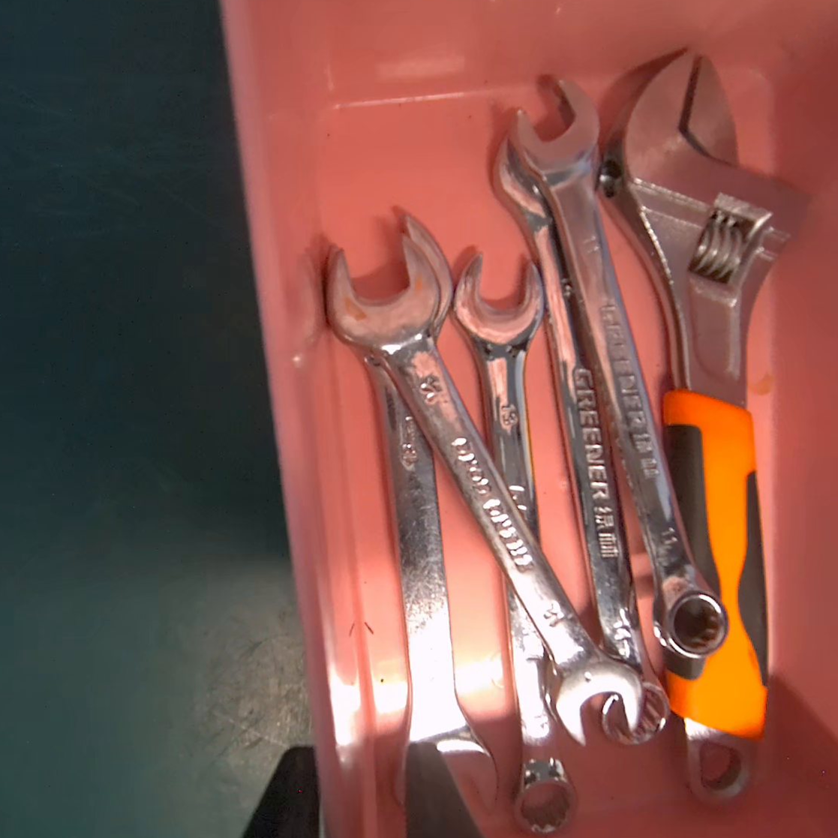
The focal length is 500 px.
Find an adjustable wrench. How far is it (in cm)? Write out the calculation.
Position in the image: (712, 219)
Opposite edges: (685, 55), (768, 666)
Size in the image = sqrt((768 - 685)**2 + (666 - 55)**2) = 617 px
Real size ~ 16.1 cm
Distance from the camera = focal length * real size / size in the image = 500 * 16.1 / 617 = 13.0 cm
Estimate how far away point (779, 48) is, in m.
0.129
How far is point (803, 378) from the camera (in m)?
0.142
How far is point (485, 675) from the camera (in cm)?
15.2
